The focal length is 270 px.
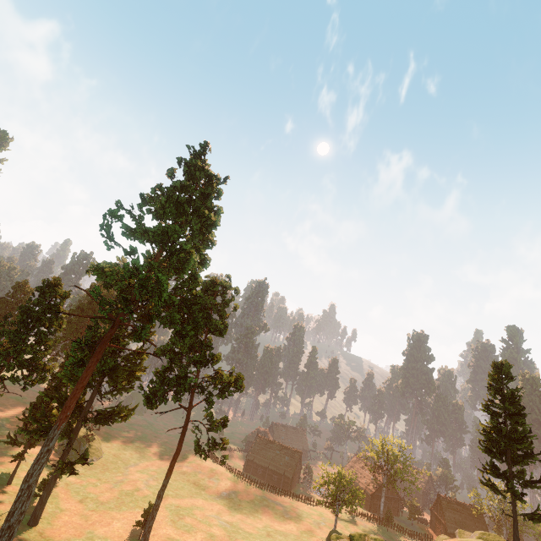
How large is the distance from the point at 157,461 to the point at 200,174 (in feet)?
189

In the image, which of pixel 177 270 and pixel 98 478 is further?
pixel 98 478

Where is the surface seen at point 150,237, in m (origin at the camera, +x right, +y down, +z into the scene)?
(-12.26, -3.34, 27.73)

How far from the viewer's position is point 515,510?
24.8 metres

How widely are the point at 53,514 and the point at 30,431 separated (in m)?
12.3

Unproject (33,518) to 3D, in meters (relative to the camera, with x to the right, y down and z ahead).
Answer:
(-25.30, 26.47, 28.86)

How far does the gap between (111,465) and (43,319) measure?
1327 inches

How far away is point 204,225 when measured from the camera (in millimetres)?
30672

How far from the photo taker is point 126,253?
27.2m

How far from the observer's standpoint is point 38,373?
3275cm

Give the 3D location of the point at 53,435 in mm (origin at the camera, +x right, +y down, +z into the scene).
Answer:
(-18574, 14157, 23172)

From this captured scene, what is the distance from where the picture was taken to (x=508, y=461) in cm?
2627

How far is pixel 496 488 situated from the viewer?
25938 millimetres

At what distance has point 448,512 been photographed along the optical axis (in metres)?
57.6

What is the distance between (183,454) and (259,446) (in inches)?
779

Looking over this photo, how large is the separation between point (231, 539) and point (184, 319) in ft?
99.6

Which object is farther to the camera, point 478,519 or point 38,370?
point 478,519

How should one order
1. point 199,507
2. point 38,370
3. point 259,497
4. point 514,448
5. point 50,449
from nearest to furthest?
point 50,449
point 514,448
point 38,370
point 199,507
point 259,497

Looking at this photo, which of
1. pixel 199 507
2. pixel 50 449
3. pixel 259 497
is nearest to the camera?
pixel 50 449

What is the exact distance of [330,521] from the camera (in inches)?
1956

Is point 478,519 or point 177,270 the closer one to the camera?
point 177,270

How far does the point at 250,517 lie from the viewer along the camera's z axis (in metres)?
44.9

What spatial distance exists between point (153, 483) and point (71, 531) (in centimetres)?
1809
